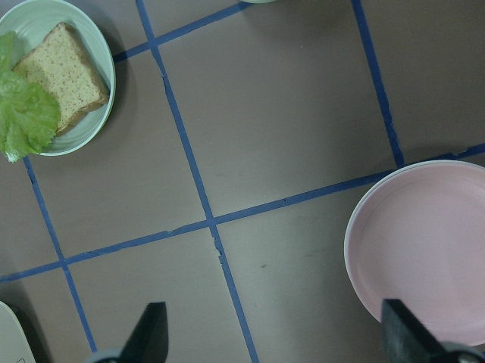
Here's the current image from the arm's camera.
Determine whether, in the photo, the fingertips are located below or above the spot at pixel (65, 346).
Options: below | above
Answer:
above
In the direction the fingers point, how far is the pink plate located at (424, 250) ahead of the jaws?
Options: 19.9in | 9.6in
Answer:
9.6in
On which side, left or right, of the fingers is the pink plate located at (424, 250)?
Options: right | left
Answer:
right
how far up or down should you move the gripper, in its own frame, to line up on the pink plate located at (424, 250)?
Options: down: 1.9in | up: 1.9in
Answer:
down: 1.9in
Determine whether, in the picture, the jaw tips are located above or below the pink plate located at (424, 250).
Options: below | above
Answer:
below
